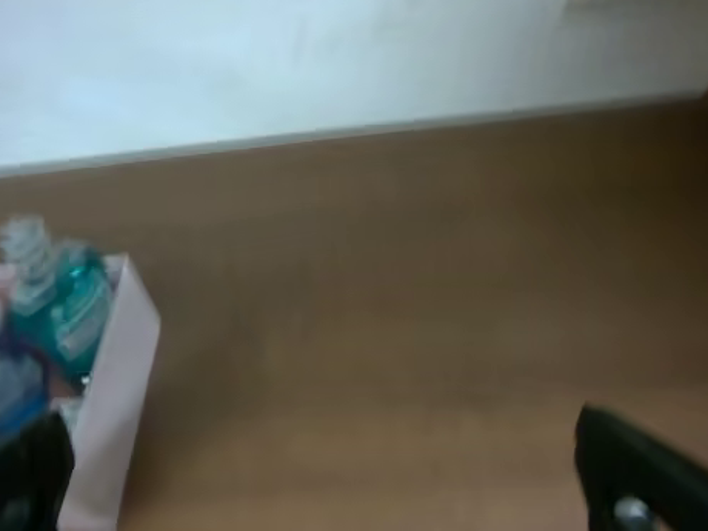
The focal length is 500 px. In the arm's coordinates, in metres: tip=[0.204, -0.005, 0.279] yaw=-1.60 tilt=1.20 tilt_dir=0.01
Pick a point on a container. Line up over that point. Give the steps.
Container: at (116, 379)
Going straight down, the gripper lands: below the image
Error right in the image ≈ -0.173 m
Error up in the image ≈ 0.153 m
Image right, in the arm's axes = (cos(yaw), sin(yaw)) = (cos(-1.60), sin(-1.60)) = (-0.029, -1.000)
Image up, in the arm's axes = (-sin(yaw), cos(yaw)) = (1.000, -0.029)
Move = error right × image right + error up × image up = -0.173 × (-0.029, -1.000) + 0.153 × (1.000, -0.029) = (0.158, 0.169) m
Goal = tip + move = (0.204, -0.005) + (0.158, 0.169) = (0.362, 0.164) m
Distance to move = √(0.158² + 0.169²) = 0.231 m
Lined up already (within 0.02 m)? 0.231 ≥ 0.02, so no
